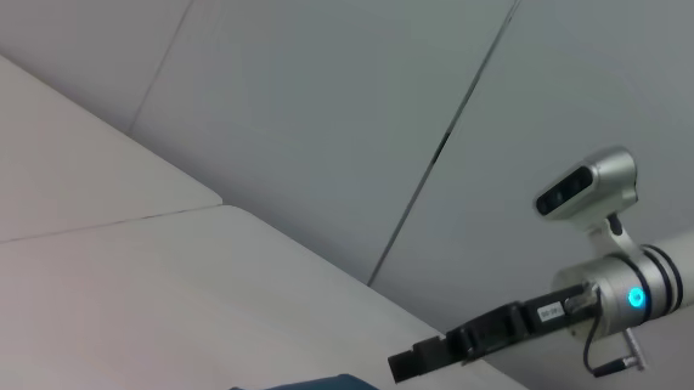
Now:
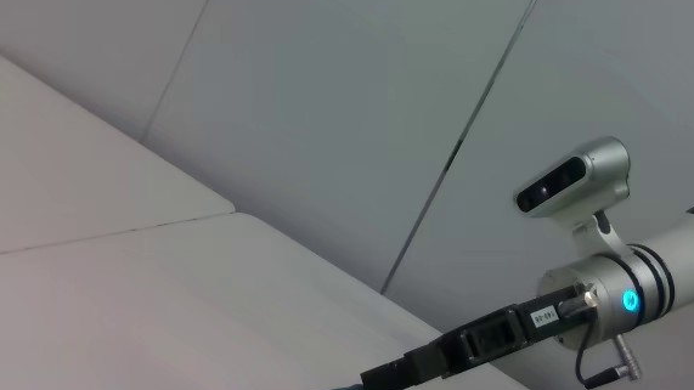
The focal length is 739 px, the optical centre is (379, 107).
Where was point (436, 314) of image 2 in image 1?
[426, 309]
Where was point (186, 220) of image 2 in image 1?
[173, 213]
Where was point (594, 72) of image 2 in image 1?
[581, 65]
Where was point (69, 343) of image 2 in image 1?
[56, 334]
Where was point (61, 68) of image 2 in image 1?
[47, 61]
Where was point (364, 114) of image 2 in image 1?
[351, 107]
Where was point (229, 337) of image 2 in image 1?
[216, 328]
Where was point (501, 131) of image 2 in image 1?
[488, 124]
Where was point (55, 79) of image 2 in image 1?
[41, 72]
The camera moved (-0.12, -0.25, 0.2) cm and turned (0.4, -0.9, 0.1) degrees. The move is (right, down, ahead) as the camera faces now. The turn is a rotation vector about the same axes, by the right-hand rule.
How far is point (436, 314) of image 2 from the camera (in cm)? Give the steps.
Same point in image 1: (426, 309)
Lens distortion: small
With the camera's turn undone = (426, 309) rotated by (-0.4, 0.9, -0.1) degrees = (438, 315)
Parallax in x = 438 − 436 = 2 px, too small to triangulate
Estimated depth ≈ 89.8 cm
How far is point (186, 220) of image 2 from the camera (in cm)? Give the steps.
Same point in image 1: (173, 213)
Lens distortion: small
With the camera's turn undone = (173, 213) rotated by (-0.4, 0.9, -0.1) degrees = (185, 218)
Parallax in y = 218 − 220 = -2 px, too small to triangulate
Estimated depth ≈ 80.9 cm
